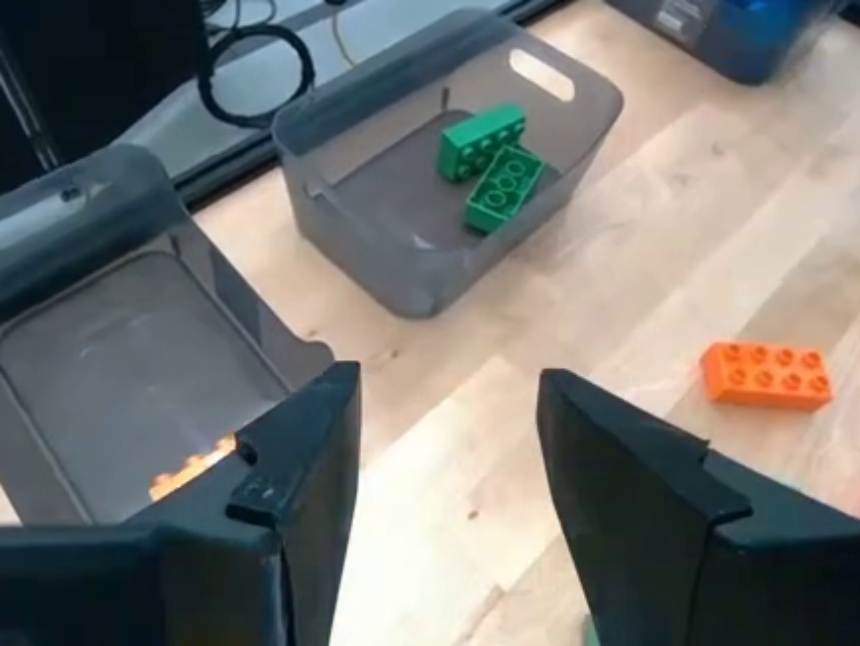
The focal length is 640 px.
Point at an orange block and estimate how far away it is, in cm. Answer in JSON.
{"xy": [757, 375], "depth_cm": 37.0}
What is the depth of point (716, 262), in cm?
44.4
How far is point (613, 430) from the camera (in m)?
0.078
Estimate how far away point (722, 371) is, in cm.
37.4
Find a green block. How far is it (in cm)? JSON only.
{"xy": [490, 131], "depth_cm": 44.3}
